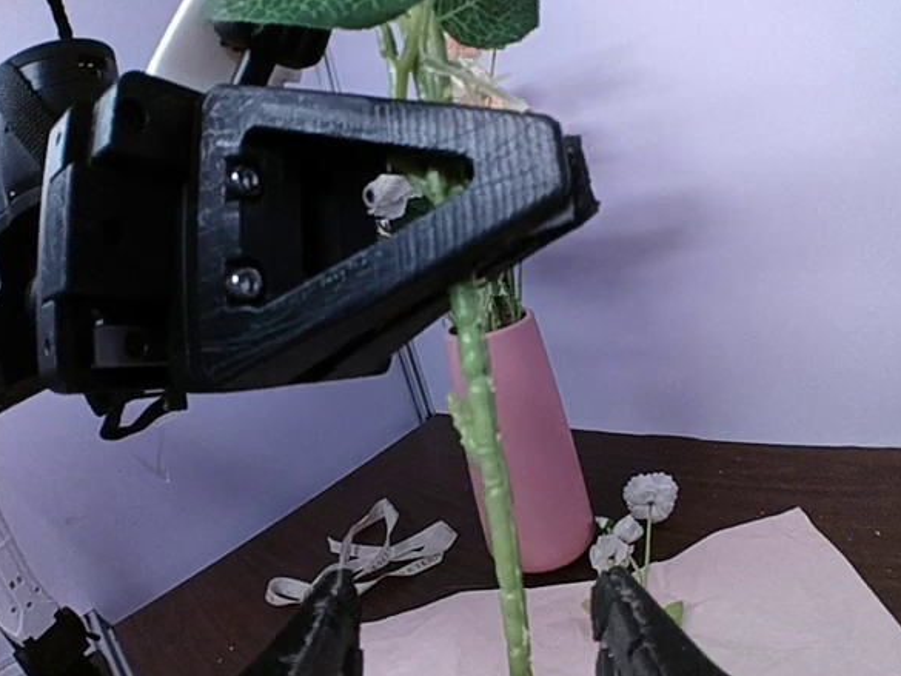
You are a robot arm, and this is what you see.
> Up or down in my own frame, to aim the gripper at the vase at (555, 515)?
down
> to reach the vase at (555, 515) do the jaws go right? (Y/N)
Y
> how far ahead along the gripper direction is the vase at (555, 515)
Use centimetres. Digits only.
30.5
